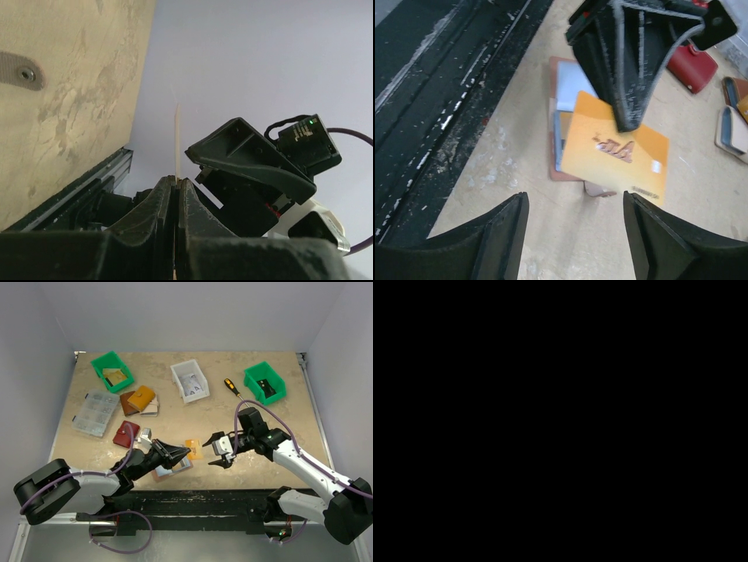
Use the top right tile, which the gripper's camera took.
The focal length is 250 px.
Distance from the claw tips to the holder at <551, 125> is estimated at 17.6 cm.
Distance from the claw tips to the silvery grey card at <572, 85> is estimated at 19.9 cm.
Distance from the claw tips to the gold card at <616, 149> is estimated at 4.7 cm.
